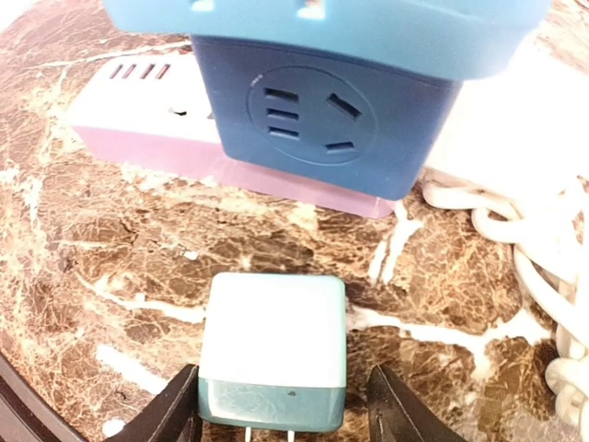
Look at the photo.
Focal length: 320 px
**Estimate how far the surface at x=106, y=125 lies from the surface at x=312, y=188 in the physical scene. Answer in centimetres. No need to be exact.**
9

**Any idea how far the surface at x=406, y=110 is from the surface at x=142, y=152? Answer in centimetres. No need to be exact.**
11

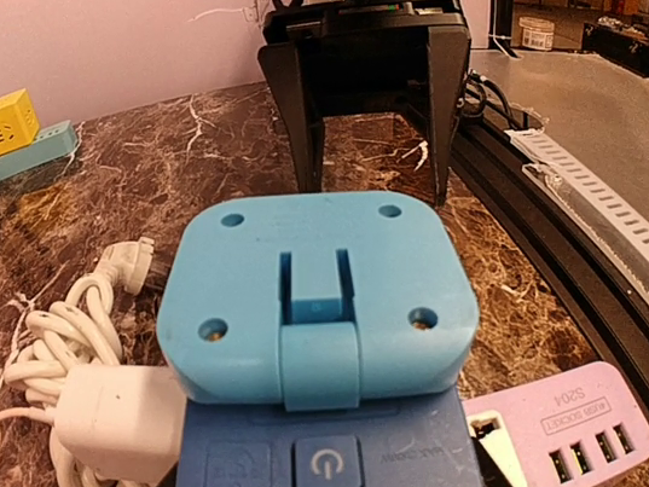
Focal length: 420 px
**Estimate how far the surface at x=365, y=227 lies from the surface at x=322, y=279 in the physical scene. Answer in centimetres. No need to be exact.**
2

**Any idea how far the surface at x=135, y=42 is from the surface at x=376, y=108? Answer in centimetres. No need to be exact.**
51

